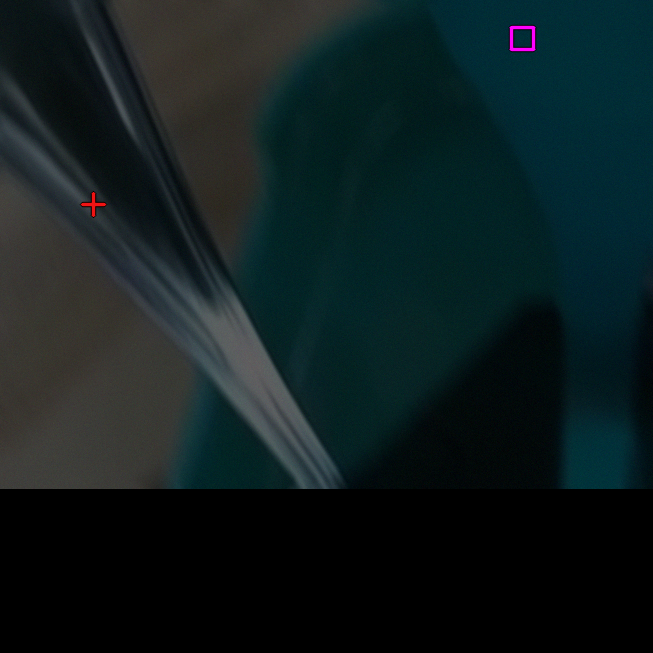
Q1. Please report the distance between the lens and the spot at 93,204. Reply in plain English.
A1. Estimated at 116mm.

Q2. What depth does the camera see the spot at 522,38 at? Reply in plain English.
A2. 89mm.

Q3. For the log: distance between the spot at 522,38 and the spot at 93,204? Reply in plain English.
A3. ~55mm

